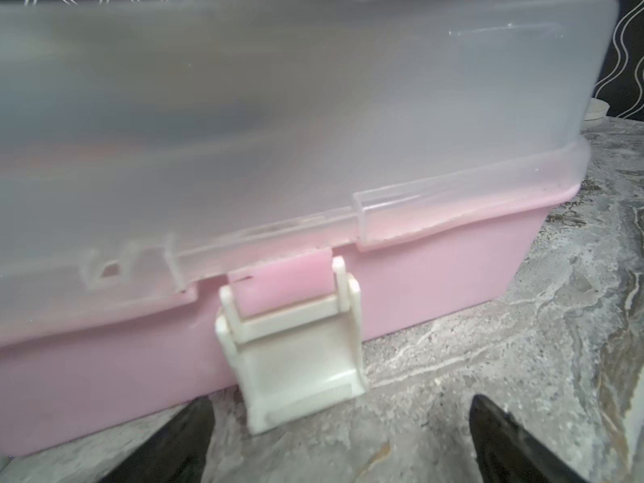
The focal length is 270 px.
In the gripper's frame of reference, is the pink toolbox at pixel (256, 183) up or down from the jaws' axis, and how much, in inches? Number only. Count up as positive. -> 2.6
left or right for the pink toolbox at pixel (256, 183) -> left
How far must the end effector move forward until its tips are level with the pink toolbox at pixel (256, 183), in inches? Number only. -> 0.4
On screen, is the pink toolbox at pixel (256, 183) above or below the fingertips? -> above
